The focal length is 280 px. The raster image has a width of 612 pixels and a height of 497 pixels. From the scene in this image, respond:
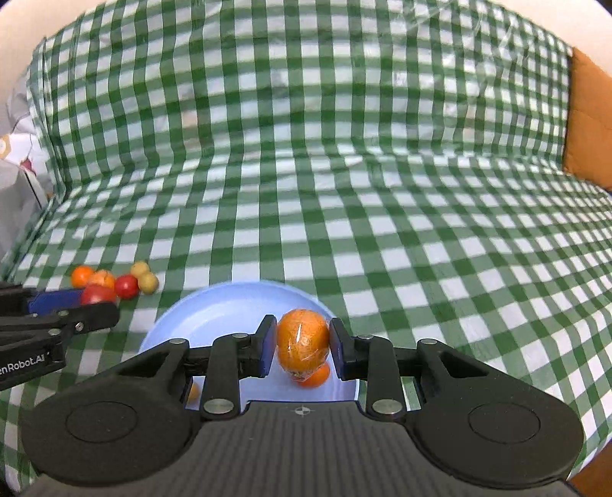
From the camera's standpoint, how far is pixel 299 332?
13.0cm

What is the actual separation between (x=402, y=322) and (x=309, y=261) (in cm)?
13.1

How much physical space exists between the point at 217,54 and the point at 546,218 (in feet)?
2.328

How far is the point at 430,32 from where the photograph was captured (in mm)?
421

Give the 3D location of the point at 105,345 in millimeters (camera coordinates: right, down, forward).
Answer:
(-222, 100, 253)

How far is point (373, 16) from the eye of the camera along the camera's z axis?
1.331ft

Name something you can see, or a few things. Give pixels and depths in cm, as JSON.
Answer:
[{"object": "blue plate", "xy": [214, 306], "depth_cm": 28.3}]

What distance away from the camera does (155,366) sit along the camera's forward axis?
7.6 cm

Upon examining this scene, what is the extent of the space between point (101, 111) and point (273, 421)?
65.3cm

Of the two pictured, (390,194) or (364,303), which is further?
(390,194)

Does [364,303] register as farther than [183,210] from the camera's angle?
No

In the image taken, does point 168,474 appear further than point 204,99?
No

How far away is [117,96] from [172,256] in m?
0.386

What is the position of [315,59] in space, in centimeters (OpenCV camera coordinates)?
(2.3, -37.6, 45.4)

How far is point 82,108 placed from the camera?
40.9cm

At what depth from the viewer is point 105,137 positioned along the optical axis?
0.462 m

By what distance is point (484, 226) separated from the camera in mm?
385

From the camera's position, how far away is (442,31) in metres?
0.418
